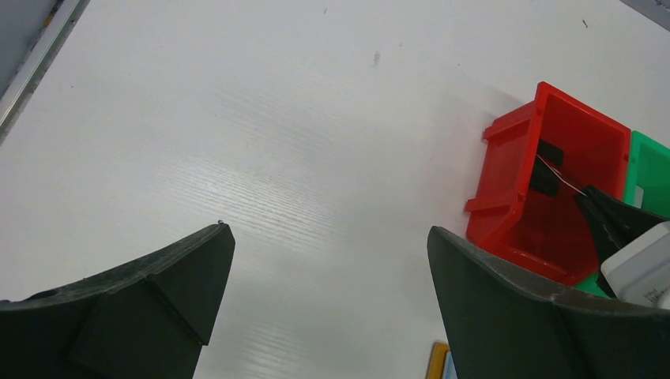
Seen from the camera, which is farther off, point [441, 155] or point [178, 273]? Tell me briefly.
Point [441, 155] is the farther one.
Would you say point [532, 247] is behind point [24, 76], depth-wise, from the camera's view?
Yes
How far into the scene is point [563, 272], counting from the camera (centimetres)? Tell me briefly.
It's about 34.2 centimeters away.
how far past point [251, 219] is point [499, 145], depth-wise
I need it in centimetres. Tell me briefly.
Point [499, 145] is farther by 5.5 centimeters.
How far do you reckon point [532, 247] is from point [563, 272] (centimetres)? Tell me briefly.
Around 5.0 centimeters, point to point.
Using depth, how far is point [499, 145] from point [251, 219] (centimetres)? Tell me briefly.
Roughly 27.0 centimeters.
